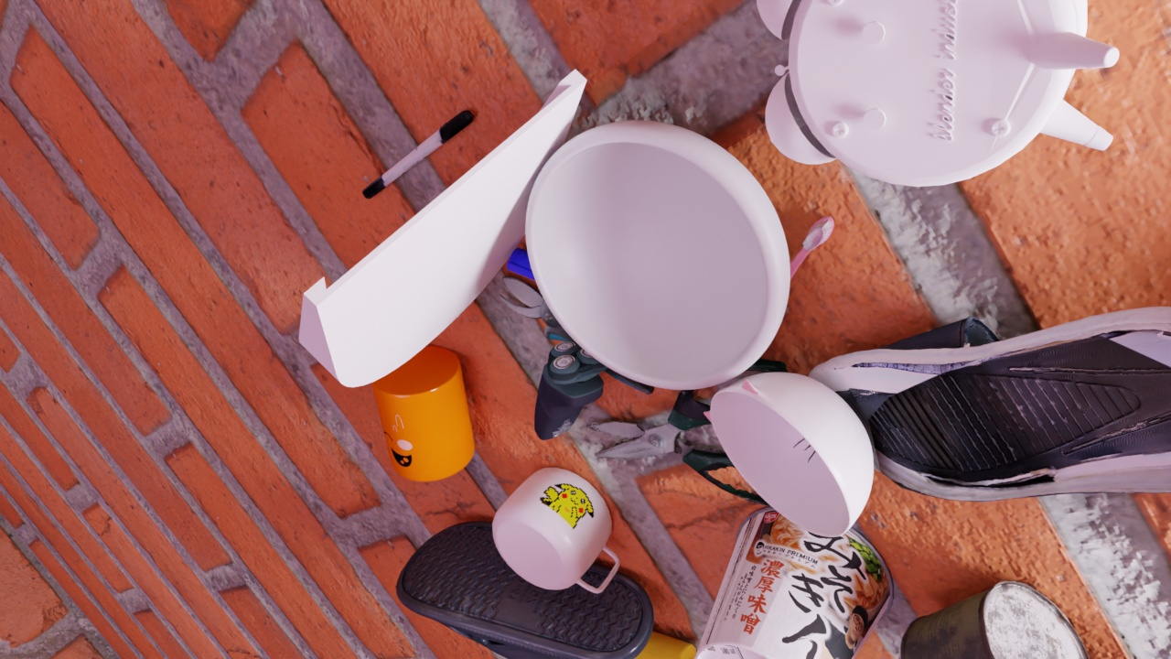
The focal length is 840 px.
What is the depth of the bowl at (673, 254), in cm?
53.3
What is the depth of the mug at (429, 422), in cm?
76.8
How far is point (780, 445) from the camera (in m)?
0.508
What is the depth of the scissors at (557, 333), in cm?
64.0
